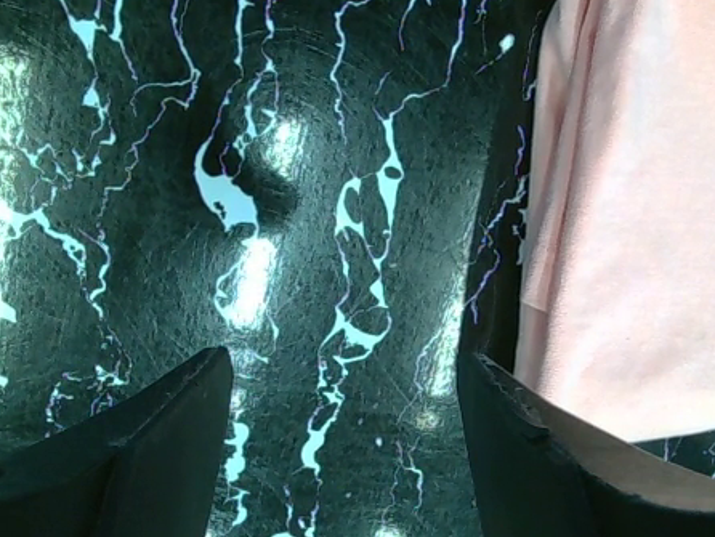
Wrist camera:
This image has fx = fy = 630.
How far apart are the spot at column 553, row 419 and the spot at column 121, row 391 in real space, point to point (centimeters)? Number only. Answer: 18.5
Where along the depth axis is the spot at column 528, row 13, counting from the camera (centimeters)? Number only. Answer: 24.1
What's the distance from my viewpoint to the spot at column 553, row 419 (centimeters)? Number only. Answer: 10.1
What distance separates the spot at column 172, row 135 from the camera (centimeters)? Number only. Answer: 21.6
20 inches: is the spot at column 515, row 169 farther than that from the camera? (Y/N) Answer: N.
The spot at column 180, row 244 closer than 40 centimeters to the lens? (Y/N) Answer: Y.
